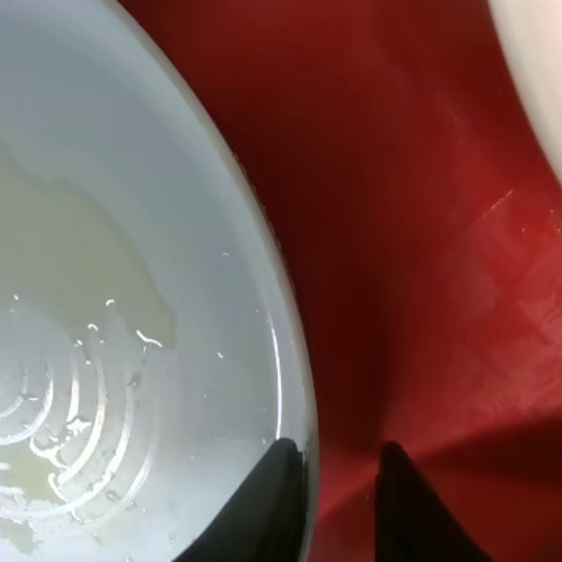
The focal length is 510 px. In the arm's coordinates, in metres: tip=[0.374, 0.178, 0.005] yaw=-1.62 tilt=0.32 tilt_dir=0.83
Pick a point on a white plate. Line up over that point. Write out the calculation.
White plate: at (63, 275)
Where the gripper would land: (344, 440)
Offset right in the image ~ -0.060 m
Offset up in the image ~ 0.032 m
Image right, in the arm's axes = (cos(yaw), sin(yaw)) = (cos(-1.62), sin(-1.62)) = (-0.049, -0.999)
Image up, in the arm's axes = (-sin(yaw), cos(yaw)) = (0.999, -0.049)
Move = offset right * image right + offset up * image up = -0.060 * (-0.049, -0.999) + 0.032 * (0.999, -0.049) = (0.035, 0.058) m
New position = tip + move = (0.374, 0.178) + (0.035, 0.058) = (0.409, 0.236) m
Length of the move = sqrt(0.035**2 + 0.058**2) = 0.068 m
Lined up already (within 0.02 m)? 0.068 >= 0.02, so no
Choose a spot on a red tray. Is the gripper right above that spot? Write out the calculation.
Red tray: at (497, 358)
Where the gripper would land: (344, 440)
Offset right in the image ~ 0.028 m
Offset up in the image ~ 0.021 m
Image right, in the arm's axes = (cos(yaw), sin(yaw)) = (cos(-1.62), sin(-1.62)) = (-0.049, -0.999)
Image up, in the arm's axes = (-sin(yaw), cos(yaw)) = (0.999, -0.049)
Move = offset right * image right + offset up * image up = 0.028 * (-0.049, -0.999) + 0.021 * (0.999, -0.049) = (0.020, -0.029) m
New position = tip + move = (0.374, 0.178) + (0.020, -0.029) = (0.394, 0.149) m
Length of the move = sqrt(0.020**2 + (-0.029)**2) = 0.035 m
Lined up (within 0.02 m)? 0.035 >= 0.02, so no
